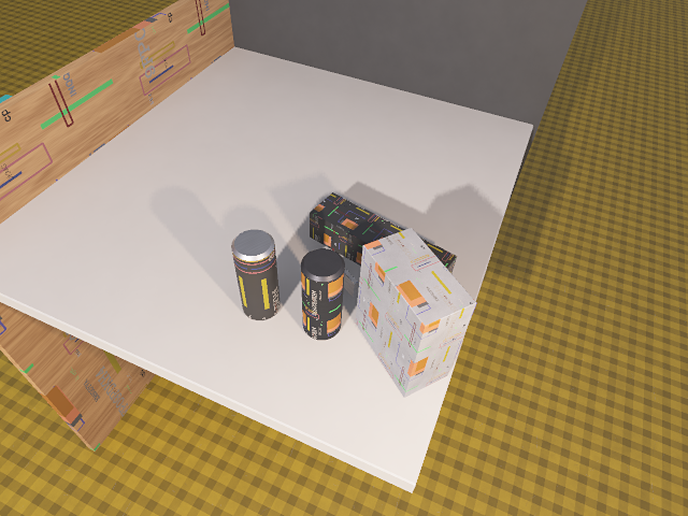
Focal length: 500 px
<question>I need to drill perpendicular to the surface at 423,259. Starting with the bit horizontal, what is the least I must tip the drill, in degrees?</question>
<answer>90</answer>
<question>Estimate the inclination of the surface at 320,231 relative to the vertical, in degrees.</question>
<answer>0</answer>
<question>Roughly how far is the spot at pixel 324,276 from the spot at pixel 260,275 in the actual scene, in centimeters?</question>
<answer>9.0</answer>
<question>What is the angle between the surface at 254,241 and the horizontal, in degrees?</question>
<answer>0</answer>
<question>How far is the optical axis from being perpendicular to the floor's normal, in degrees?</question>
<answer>48</answer>
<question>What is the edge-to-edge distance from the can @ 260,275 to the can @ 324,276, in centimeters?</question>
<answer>3.9</answer>
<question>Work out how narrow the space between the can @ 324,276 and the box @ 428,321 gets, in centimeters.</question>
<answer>2.0</answer>
